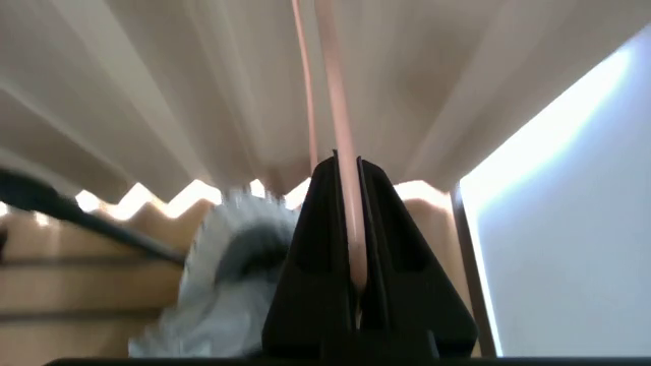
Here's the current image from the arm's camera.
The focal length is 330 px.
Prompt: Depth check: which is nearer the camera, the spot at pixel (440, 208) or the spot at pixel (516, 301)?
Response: The spot at pixel (516, 301)

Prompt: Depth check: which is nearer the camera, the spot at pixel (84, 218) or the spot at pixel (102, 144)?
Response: The spot at pixel (84, 218)

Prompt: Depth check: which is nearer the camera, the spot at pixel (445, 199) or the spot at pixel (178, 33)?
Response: The spot at pixel (178, 33)

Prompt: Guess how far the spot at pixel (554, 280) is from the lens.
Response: About 74.1 centimeters

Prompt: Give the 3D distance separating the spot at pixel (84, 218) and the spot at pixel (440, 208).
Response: About 97.2 centimeters

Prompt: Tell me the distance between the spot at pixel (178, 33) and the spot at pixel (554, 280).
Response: About 89.8 centimeters

